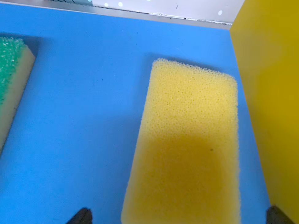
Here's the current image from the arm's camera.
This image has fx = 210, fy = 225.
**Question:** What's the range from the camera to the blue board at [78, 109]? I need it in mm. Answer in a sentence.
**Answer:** The estimated depth of the blue board at [78, 109] from the camera is 168 millimeters.

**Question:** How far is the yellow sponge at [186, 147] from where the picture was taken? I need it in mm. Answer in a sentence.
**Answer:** The distance from the camera to the yellow sponge at [186, 147] is 137 millimeters.

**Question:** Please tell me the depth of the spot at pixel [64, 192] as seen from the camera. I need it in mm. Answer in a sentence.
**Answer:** Looking through the camera, the spot at pixel [64, 192] is about 146 millimeters away.

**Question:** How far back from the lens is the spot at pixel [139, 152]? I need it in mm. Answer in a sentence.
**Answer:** From the viewpoint of this photo, the spot at pixel [139, 152] is 133 millimeters away.

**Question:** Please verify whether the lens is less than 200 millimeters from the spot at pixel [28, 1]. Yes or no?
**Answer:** no

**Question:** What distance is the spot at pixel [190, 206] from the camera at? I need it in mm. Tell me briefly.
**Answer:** The spot at pixel [190, 206] sits 126 millimeters from the camera.

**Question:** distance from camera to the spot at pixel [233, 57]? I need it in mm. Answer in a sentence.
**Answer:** Looking through the camera, the spot at pixel [233, 57] is about 202 millimeters away.

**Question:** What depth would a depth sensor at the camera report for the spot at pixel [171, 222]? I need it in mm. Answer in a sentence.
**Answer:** The distance from the camera to the spot at pixel [171, 222] is 123 millimeters.

